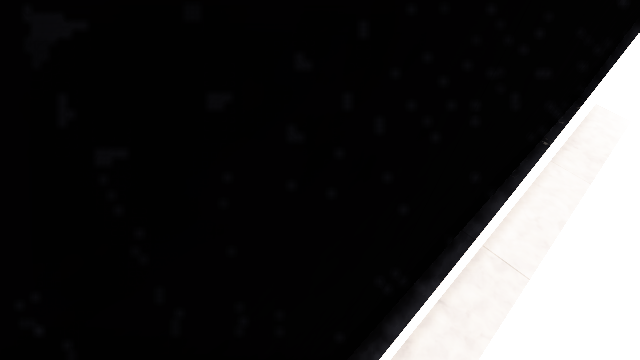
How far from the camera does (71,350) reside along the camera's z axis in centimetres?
13.2

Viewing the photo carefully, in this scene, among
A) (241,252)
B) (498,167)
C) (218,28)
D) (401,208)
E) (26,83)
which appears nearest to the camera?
(26,83)

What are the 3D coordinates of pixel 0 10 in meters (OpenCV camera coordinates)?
(-0.054, -0.028, 0.064)

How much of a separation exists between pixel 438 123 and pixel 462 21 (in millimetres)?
100

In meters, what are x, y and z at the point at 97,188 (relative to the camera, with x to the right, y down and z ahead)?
(-0.058, 0.002, 0.100)

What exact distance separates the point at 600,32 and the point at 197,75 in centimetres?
99.4

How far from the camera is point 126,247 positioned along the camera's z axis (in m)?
0.122

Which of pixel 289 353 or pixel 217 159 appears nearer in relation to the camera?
pixel 217 159

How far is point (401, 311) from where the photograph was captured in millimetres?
1093

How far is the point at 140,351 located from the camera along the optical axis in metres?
0.168

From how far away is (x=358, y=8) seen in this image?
0.137 metres

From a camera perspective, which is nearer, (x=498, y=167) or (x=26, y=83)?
(x=26, y=83)

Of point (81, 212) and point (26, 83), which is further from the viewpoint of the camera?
point (81, 212)

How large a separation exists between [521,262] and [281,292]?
1208mm

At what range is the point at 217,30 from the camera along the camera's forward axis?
3.87 inches

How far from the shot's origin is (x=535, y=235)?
132.2 centimetres

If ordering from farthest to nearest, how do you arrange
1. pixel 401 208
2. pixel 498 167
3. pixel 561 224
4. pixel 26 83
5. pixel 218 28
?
pixel 561 224 → pixel 498 167 → pixel 401 208 → pixel 218 28 → pixel 26 83

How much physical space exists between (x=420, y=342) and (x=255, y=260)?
98.0 cm

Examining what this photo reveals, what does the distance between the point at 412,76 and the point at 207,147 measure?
132mm

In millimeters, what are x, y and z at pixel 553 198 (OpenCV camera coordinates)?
(883, 70, 1446)

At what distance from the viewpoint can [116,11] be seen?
0.078 meters

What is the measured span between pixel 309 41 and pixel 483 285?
48.03 inches

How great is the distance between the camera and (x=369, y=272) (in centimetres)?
47.3
